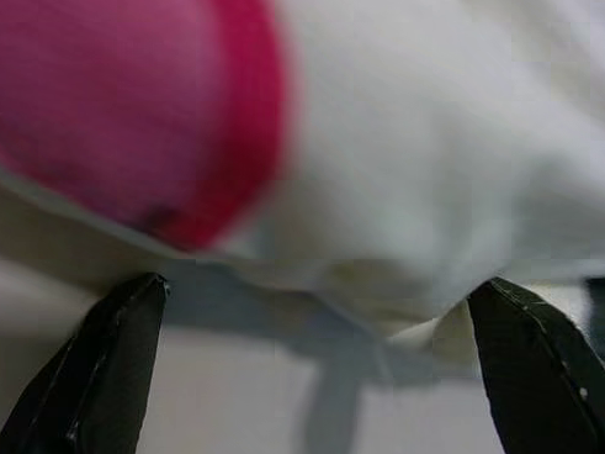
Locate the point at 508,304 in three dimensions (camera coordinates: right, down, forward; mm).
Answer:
(34, 13, 85)

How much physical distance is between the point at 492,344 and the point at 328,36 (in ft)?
0.195

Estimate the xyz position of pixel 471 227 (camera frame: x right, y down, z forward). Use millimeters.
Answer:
(26, 0, 81)

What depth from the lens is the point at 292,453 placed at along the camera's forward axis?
0.421 ft

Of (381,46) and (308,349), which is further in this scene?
(308,349)

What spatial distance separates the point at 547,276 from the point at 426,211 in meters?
0.047

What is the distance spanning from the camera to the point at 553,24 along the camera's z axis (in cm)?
8.7

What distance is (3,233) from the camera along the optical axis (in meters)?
0.089

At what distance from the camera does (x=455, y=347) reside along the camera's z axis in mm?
135

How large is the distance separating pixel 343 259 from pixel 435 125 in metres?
0.023

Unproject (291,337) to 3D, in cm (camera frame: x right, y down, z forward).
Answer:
(-0.3, 2.8, 12.6)

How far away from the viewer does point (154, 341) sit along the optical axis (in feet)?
0.307

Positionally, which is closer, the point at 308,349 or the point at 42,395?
the point at 42,395

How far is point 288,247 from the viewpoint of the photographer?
0.242 ft

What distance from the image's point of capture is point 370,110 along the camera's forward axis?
0.214 feet

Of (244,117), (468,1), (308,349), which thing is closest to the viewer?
(244,117)

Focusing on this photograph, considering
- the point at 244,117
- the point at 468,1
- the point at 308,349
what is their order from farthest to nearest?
the point at 308,349 → the point at 468,1 → the point at 244,117

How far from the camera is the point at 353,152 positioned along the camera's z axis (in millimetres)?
66

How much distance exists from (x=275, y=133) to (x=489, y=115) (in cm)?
3.1

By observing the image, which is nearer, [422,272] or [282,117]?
[282,117]

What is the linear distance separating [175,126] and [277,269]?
30mm

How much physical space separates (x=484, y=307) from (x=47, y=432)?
0.071m

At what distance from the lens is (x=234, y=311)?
114 millimetres
